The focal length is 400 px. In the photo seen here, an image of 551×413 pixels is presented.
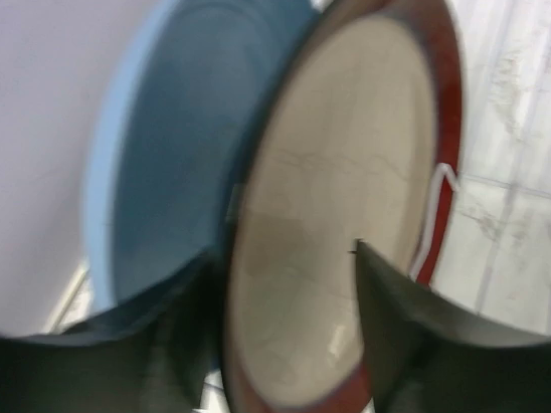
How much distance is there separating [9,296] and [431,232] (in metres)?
0.361

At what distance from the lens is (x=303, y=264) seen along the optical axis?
0.486ft

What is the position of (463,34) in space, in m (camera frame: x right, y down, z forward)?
(0.139, -0.128, 0.284)

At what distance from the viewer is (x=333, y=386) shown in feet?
0.603

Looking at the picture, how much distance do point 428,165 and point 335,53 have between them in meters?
0.114

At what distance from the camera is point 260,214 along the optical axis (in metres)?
0.122

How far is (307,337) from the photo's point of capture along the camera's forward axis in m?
0.161

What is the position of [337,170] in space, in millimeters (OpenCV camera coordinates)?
(24, -14, 154)

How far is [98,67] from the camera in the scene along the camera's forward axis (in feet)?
1.050

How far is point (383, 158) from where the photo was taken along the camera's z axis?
18.3 cm

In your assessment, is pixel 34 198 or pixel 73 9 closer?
pixel 73 9

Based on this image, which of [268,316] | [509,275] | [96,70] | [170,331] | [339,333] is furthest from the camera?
[96,70]

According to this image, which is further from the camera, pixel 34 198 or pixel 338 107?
pixel 34 198

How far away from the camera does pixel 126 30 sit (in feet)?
1.061

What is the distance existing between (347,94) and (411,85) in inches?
2.28

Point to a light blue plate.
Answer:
[181,144]

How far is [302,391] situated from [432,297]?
9.6 cm

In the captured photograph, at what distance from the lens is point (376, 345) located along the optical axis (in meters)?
0.108
